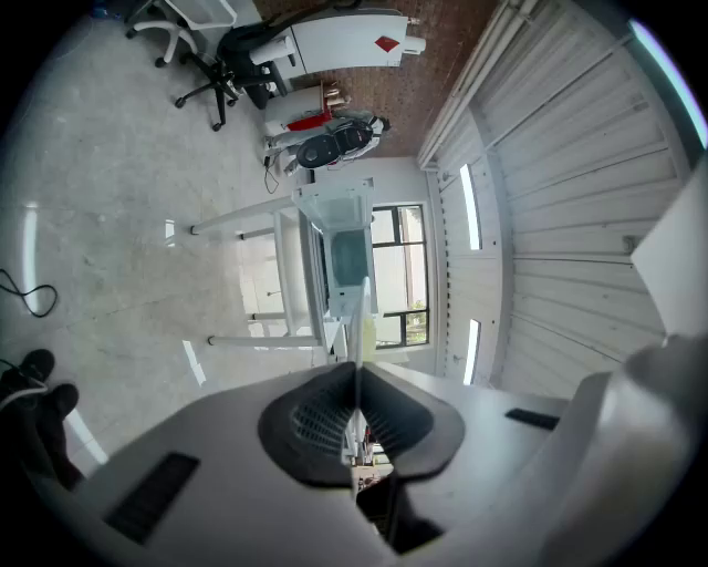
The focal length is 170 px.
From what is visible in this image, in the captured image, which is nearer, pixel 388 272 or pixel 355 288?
pixel 355 288

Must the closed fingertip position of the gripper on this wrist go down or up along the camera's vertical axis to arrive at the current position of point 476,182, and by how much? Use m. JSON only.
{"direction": "up", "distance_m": 1.424}

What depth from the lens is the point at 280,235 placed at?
2.227 feet

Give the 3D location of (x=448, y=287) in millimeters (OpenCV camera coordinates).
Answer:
(1898, 125, 3113)

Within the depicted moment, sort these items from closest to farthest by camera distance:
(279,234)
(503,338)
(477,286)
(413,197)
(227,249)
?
1. (279,234)
2. (227,249)
3. (503,338)
4. (477,286)
5. (413,197)

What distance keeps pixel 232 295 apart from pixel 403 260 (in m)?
3.073

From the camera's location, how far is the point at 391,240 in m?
3.333

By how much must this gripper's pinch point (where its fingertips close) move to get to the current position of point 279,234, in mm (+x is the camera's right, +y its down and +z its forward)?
(-337, -259, 566)

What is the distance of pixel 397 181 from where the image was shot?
3.018m

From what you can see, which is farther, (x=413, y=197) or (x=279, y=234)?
(x=413, y=197)

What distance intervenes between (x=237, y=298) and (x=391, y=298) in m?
2.958

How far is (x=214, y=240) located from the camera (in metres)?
0.814

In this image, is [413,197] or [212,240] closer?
[212,240]

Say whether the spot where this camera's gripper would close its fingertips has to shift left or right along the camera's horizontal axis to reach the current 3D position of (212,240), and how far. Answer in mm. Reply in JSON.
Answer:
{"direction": "left", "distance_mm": 855}

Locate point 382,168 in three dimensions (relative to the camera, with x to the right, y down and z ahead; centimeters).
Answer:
(55.7, -228.8, 299.3)

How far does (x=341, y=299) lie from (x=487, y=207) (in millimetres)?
2287

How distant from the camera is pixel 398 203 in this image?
3.103m

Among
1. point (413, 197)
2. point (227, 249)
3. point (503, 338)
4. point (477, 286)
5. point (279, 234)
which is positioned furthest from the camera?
point (413, 197)

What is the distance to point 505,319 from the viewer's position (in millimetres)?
1489

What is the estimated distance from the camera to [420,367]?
3439 millimetres

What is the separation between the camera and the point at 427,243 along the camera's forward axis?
3.240 metres

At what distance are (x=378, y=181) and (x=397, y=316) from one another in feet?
9.341

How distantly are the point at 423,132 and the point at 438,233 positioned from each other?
187.0 centimetres

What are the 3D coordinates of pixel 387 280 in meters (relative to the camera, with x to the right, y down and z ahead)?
(0.691, -0.010, 3.449)

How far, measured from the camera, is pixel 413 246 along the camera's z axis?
333.3cm

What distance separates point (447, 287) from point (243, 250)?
11.162 ft

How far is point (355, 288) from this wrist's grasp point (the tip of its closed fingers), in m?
0.613
